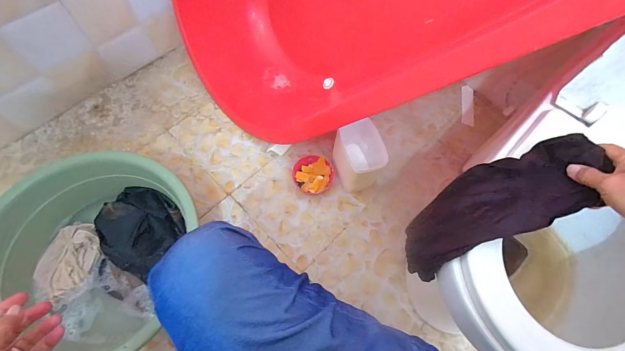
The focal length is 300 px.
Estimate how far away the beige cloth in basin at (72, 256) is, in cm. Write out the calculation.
Edges: (93, 225), (43, 295)
Real size: about 21.1 cm
Size in the image = sqrt((93 - 43)^2 + (295 - 225)^2) = 86 px
Depth = focal length * real size / size in the image = 300 * 21.1 / 86 = 73.6 cm
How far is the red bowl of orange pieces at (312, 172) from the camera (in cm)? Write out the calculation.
Edges: (292, 174), (333, 174)
Real size: about 12.2 cm
Size in the image = 333 - 292 = 41 px
Depth = focal length * real size / size in the image = 300 * 12.2 / 41 = 89.3 cm
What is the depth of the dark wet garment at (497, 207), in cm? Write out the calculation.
Edges: (405, 250), (612, 161)
Real size: about 33.5 cm
Size in the image = sqrt((612 - 405)^2 + (250 - 161)^2) = 225 px
Depth = focal length * real size / size in the image = 300 * 33.5 / 225 = 44.7 cm
